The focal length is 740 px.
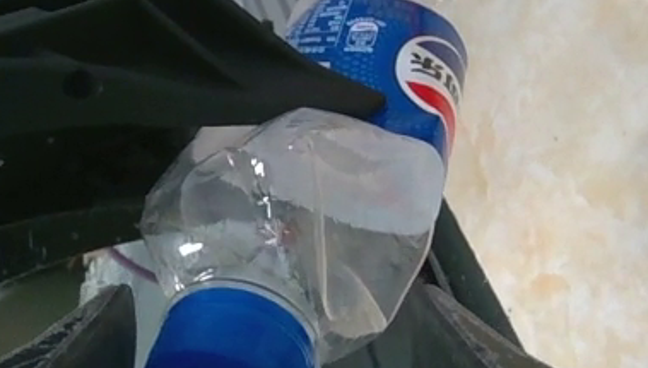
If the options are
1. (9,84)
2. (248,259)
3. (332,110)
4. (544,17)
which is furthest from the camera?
(544,17)

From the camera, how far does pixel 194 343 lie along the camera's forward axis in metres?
0.13

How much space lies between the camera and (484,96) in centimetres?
43.2

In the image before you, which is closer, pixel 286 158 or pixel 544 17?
pixel 286 158

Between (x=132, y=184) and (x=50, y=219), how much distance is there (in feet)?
0.08

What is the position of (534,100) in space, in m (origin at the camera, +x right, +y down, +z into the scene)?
(0.111, -0.044, 0.398)

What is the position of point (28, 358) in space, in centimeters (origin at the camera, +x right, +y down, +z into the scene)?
(-4.1, 2.4, 10.0)

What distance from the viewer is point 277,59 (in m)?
0.21

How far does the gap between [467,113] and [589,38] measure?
89 millimetres

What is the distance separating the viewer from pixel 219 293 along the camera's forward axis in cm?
13.5

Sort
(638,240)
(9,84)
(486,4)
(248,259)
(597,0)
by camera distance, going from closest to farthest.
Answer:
(248,259) < (9,84) < (638,240) < (597,0) < (486,4)

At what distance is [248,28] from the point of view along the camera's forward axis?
22.0cm

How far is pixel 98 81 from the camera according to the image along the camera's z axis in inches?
7.31

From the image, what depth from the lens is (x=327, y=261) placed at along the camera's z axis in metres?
0.16

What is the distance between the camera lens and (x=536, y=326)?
369mm

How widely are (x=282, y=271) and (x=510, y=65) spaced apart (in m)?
0.30

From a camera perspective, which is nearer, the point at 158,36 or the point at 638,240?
the point at 158,36

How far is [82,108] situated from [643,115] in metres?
0.26

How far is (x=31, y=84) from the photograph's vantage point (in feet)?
0.59

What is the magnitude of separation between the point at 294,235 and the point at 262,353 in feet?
0.11

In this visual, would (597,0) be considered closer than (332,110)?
No

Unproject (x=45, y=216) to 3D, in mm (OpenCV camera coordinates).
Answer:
(-78, 9, 203)
